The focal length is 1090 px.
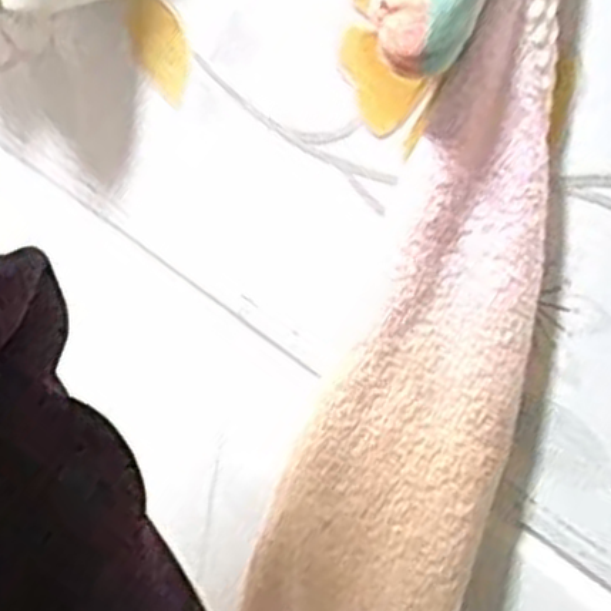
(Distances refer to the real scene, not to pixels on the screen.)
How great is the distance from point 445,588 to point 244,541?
0.714 feet

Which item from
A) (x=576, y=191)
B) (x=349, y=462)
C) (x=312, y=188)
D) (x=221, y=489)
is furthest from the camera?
(x=221, y=489)

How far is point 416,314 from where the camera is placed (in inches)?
16.71

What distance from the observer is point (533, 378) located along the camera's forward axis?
45.8cm

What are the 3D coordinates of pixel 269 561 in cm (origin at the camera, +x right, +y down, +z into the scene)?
(-1.7, 11.8, 50.4)

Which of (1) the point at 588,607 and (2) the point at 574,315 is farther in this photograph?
(1) the point at 588,607

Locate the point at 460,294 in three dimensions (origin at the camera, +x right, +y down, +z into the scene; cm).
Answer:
(5.9, -0.4, 41.8)

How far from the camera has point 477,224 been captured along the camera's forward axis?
0.404 m

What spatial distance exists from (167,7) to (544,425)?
10.69 inches

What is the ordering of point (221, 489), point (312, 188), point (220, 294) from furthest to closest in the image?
point (221, 489)
point (220, 294)
point (312, 188)

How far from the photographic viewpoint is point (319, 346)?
54.9cm

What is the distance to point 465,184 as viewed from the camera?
399mm

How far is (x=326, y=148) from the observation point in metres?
0.497

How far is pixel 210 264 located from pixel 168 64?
0.109 meters

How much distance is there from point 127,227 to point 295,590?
0.782 ft

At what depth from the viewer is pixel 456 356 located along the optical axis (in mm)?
429

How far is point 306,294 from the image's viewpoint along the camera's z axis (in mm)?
542

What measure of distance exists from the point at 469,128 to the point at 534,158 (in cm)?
2.6

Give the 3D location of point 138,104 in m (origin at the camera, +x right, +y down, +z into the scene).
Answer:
(-0.091, -0.109, 0.586)

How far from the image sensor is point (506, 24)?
38.0 centimetres

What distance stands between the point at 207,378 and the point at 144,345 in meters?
0.052

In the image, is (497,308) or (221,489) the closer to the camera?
(497,308)

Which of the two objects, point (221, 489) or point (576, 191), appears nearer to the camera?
point (576, 191)
